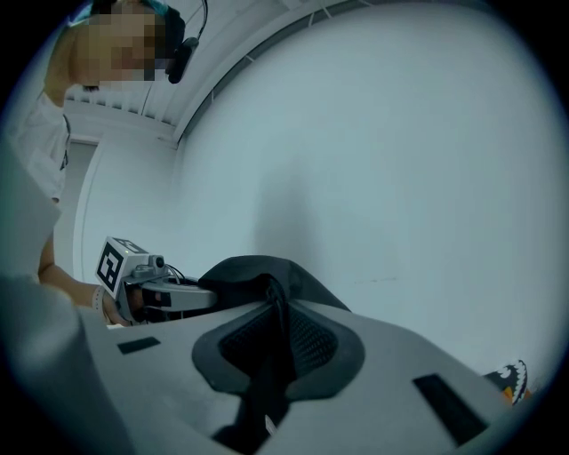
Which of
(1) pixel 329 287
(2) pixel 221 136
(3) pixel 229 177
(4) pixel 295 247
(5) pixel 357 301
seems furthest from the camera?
(2) pixel 221 136

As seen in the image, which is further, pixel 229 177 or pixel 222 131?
pixel 222 131

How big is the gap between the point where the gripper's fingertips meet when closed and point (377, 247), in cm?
26.9

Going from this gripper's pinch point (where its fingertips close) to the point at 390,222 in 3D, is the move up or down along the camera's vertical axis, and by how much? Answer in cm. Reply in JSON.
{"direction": "up", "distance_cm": 6.7}

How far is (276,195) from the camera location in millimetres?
441

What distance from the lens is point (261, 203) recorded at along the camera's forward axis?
47.5cm

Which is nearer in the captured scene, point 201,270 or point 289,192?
point 289,192

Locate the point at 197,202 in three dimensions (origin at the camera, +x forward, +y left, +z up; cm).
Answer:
(77.5, 56.5, 17.3)

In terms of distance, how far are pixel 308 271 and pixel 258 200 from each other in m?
0.305

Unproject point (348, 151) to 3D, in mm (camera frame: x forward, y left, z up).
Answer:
(311, -171, 207)

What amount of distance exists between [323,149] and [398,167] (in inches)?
8.23

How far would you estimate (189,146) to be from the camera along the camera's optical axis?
105.9cm

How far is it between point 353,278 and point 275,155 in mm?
468

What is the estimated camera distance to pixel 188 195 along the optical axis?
870 mm

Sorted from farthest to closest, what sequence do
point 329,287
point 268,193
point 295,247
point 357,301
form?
point 268,193
point 295,247
point 329,287
point 357,301

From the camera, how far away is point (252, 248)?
488 millimetres

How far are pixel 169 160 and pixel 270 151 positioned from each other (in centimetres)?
161.2

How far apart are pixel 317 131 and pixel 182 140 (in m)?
1.765

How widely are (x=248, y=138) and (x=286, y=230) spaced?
49.6 cm

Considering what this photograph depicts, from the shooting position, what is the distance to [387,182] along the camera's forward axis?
0.259 metres

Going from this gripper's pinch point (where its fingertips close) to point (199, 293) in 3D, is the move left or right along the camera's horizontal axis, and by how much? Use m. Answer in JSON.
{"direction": "left", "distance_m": 0.100}

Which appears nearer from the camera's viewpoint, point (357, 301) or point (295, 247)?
point (357, 301)

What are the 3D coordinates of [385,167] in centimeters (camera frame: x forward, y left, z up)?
(26.0, -23.9, 14.6)

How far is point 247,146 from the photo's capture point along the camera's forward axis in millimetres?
554

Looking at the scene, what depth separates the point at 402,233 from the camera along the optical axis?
238 millimetres

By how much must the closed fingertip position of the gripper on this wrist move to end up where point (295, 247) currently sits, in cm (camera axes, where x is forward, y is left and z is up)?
(28.3, -3.8, -0.2)

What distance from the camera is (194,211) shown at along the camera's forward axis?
792 mm
